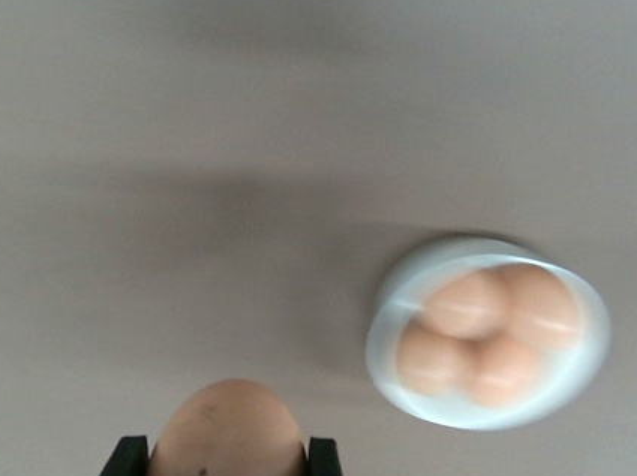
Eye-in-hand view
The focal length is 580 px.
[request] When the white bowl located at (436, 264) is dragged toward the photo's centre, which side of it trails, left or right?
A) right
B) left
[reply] A
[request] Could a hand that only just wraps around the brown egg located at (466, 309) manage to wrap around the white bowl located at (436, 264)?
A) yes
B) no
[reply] B
